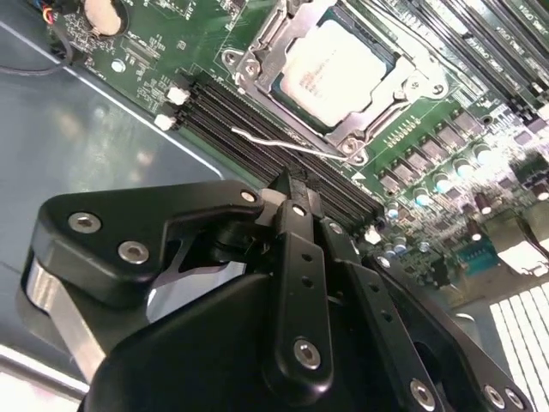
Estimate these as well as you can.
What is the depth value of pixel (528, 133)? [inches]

~6.9 in

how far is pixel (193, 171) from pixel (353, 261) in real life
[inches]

~5.6 in

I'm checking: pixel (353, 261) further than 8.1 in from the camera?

no

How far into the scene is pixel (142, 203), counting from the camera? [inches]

~3.3 in

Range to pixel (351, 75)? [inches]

~6.6 in

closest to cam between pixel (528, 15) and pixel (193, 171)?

pixel (528, 15)

